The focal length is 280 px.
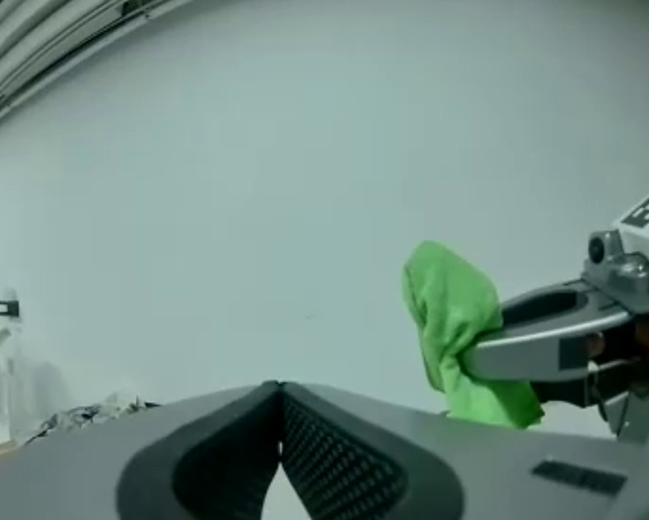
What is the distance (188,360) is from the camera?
923 millimetres

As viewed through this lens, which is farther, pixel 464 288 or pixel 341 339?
pixel 341 339

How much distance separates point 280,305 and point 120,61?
1.508 meters

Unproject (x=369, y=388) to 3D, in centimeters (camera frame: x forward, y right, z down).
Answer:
(85.6, 14.6, 39.5)

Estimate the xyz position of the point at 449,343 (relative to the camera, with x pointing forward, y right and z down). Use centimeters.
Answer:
(17.2, 7.7, 5.1)

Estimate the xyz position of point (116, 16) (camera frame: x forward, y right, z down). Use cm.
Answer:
(94.9, -104.7, -130.4)

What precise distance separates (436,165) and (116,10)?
67.63 inches

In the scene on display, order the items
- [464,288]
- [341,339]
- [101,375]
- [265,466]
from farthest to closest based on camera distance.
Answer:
[101,375]
[341,339]
[464,288]
[265,466]

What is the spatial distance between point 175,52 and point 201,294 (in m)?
1.131

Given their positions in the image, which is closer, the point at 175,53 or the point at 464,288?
the point at 464,288

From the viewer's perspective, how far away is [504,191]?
85.3 cm

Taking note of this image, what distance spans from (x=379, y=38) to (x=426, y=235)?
0.760 metres

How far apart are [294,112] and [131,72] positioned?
3.055 ft

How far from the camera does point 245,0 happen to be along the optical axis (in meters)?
0.988

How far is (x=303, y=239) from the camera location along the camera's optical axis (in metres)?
0.906

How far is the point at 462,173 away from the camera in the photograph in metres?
0.869

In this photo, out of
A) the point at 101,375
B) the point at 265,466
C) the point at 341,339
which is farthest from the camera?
the point at 101,375

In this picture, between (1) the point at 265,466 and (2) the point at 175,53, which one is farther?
(2) the point at 175,53

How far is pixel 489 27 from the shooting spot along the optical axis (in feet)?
2.880

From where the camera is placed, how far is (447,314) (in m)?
0.170

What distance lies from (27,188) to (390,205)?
194.5 centimetres

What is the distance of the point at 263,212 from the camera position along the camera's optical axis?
3.034ft

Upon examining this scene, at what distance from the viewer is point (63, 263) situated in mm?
1024
